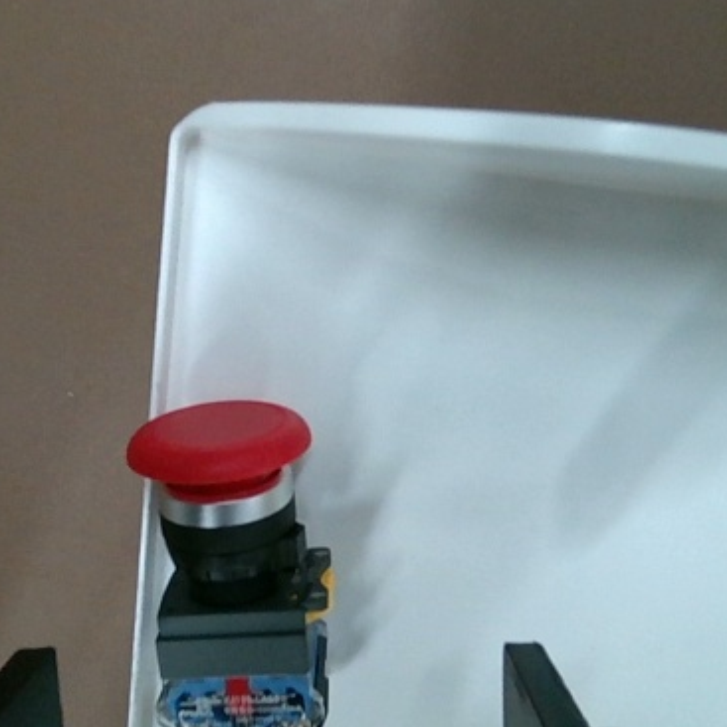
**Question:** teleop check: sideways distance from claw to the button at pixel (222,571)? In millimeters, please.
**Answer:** My estimate is 18 mm left.

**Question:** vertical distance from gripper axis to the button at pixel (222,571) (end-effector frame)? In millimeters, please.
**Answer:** I'd say 3 mm up.

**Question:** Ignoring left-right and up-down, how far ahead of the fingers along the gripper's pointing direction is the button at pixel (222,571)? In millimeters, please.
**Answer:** Looks like 45 mm.

